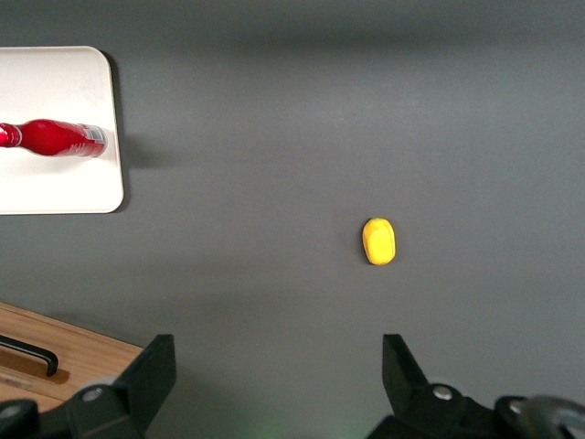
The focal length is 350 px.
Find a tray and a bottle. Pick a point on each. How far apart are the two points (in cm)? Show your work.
Tray: at (47, 82), depth: about 56.1 cm
Bottle: at (43, 136), depth: about 44.6 cm
Difference across the image: about 13.8 cm
Depth difference = 56.1 - 44.6 = 11.5 cm
Straight-line distance = sqrt(difference across the image^2 + depth difference^2) = sqrt(13.8^2 + 11.5^2) = 18.0 cm
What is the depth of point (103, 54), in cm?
55.3
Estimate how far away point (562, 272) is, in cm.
62.0
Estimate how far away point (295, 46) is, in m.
0.551
